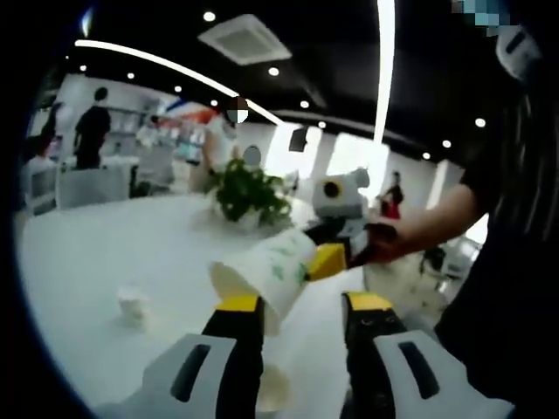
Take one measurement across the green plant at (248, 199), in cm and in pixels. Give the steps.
Actual size ~ 22.4 cm
Edges: (240, 217), (262, 172)
Size in the image = sqrt((262 - 240)**2 + (217 - 172)**2) = 50 px
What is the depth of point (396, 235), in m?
0.274
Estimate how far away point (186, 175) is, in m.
2.415
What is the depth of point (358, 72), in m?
2.264
